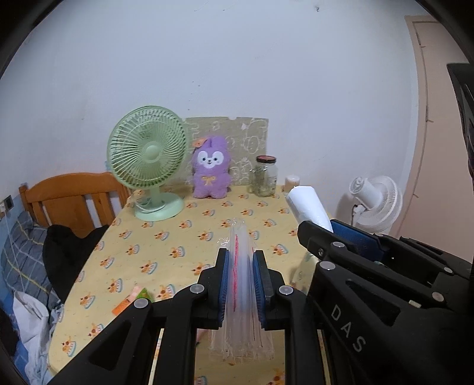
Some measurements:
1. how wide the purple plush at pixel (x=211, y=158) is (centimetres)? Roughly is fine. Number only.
12
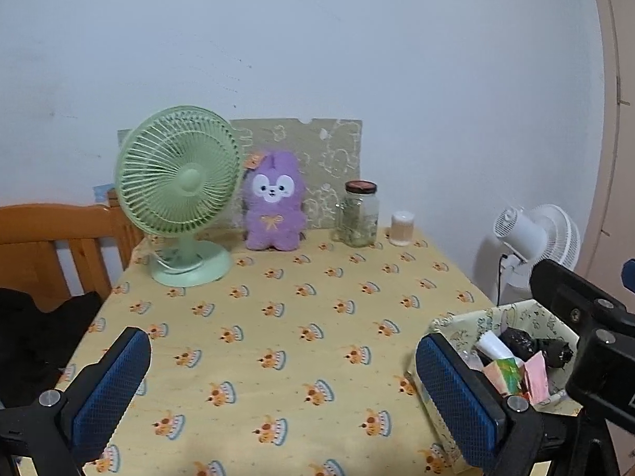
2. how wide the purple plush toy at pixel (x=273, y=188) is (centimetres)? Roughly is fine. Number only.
13
